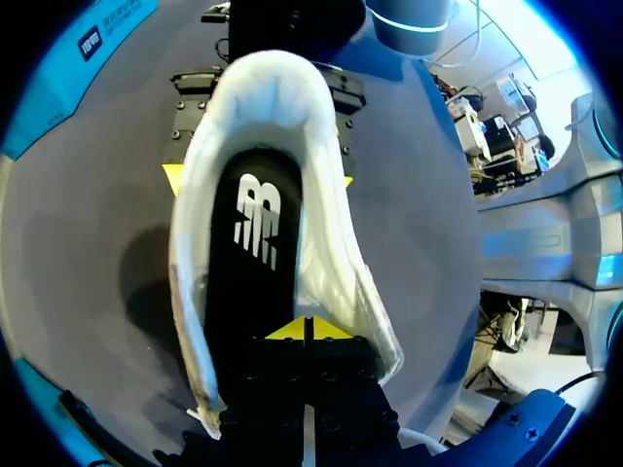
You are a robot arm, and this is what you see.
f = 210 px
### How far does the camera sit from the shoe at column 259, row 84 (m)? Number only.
0.056

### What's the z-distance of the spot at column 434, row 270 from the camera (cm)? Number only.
22.0

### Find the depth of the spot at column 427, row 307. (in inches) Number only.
8.4

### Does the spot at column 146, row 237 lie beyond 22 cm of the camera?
nope

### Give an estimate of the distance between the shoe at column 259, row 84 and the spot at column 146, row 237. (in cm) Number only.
15.2

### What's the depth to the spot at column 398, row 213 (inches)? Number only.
8.2

